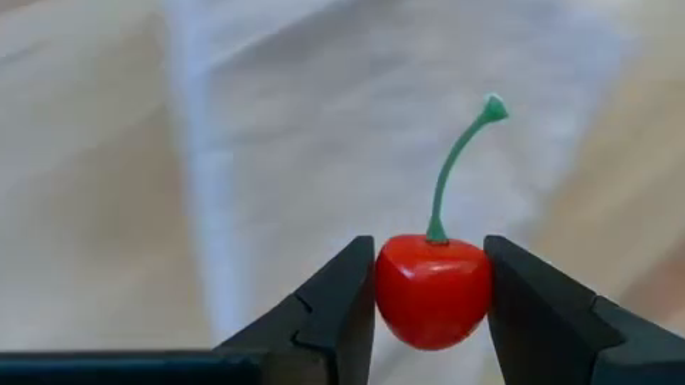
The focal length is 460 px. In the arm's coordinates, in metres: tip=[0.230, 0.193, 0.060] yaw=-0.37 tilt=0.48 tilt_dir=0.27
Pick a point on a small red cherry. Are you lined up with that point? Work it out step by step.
Small red cherry: pixel (431, 293)
Where the gripper would land: (352, 221)
Error right in the picture ≈ -0.010 m (measured parallel to the ground, though from here the point appears right of the landing spot)
Error up in the picture ≈ -0.001 m
Picture right, in the arm's axes = (cos(yaw), sin(yaw)) = (cos(-0.37), sin(-0.37)) = (0.932, -0.362)
Picture up, in the arm's axes = (-sin(yaw), cos(yaw)) = (0.362, 0.932)
Move = error right × picture right + error up × picture up = -0.010 × (0.932, -0.362) + (-0.001) × (0.362, 0.932) = (-0.010, 0.003) m
Target = tip + move = (0.230, 0.193) + (-0.010, 0.003) = (0.220, 0.196) m
Length of the move = √((-0.010)² + 0.003²) = 0.010 m
Lined up (within 0.02 m)? 0.010 < 0.02, so yes
